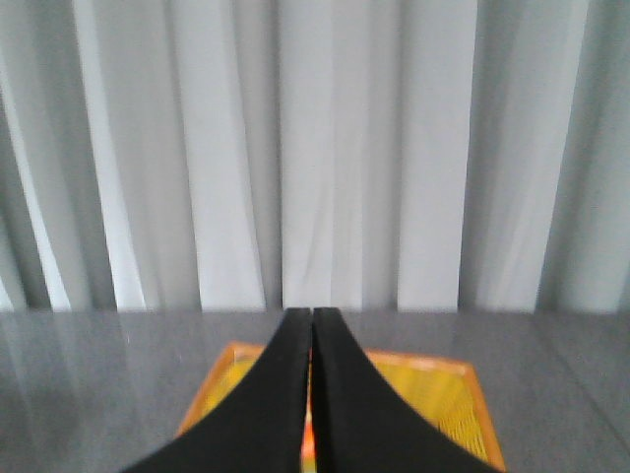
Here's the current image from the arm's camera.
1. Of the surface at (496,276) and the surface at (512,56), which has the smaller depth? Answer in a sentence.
The surface at (512,56) is in front.
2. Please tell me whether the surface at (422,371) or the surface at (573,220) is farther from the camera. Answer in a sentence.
That would be the surface at (573,220).
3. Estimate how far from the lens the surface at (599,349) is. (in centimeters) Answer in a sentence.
It's about 68.6 cm away.
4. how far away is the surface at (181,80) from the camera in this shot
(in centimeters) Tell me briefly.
About 64.5 cm.
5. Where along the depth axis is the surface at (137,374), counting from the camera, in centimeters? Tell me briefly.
Looks like 64.0 cm.
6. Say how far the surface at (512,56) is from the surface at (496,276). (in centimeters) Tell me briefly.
Roughly 32.1 cm.
